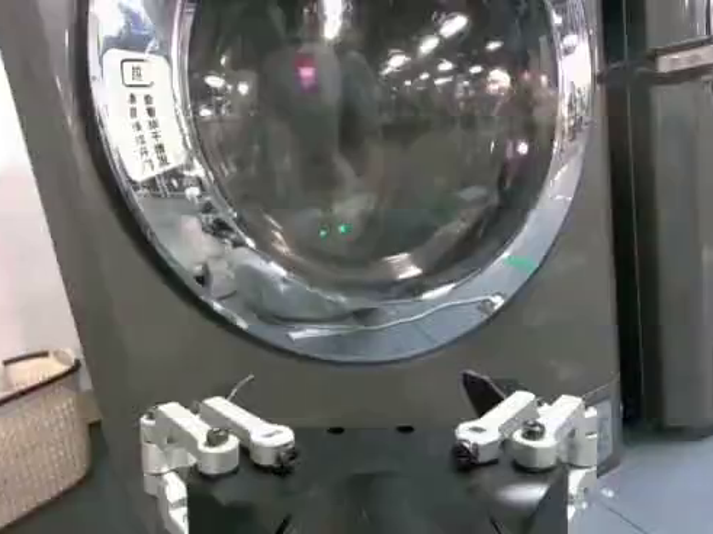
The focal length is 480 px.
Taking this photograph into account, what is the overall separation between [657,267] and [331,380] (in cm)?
53.3

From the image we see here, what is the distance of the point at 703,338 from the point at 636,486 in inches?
9.59

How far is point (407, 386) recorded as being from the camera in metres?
0.558

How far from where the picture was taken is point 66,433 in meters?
0.812

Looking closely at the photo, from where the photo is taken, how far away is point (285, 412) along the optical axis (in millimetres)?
496

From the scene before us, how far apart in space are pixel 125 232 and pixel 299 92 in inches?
8.05

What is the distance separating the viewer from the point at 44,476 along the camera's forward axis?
0.790 metres

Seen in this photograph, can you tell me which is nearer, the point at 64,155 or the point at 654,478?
the point at 64,155

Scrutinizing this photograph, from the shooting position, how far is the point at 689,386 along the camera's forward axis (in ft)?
2.433

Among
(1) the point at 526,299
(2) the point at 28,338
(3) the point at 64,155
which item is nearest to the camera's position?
(3) the point at 64,155

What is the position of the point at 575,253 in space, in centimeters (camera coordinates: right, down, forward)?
(29.8, -1.9, 66.0)

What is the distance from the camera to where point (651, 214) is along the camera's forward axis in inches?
28.05

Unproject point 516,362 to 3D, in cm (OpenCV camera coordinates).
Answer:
(20.8, 12.4, 63.0)

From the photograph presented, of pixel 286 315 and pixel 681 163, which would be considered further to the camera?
pixel 681 163

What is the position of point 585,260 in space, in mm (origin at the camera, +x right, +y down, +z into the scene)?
(315, -9, 667)

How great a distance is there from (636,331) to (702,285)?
0.363 feet

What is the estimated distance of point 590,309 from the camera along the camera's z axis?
0.674 meters

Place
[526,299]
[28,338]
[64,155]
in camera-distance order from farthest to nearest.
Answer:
[28,338]
[526,299]
[64,155]

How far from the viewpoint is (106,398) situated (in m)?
0.447

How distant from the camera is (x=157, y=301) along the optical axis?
0.444 meters

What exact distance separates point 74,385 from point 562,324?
31.11 inches

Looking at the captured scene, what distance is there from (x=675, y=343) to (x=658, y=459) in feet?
0.572

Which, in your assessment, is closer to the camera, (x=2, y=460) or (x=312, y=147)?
(x=312, y=147)
